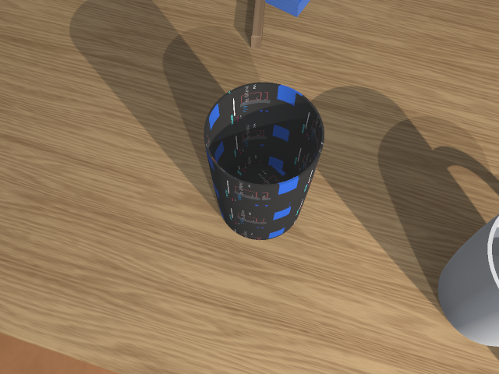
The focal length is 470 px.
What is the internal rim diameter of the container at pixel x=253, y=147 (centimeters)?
8 cm
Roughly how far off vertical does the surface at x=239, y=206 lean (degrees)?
1 deg
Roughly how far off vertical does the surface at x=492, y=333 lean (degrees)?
4 deg
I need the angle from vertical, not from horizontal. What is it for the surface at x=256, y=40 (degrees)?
1 deg
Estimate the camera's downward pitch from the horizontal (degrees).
66 deg
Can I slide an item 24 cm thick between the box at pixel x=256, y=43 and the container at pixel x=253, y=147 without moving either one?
no
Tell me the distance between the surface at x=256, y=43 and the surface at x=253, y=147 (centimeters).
14 cm
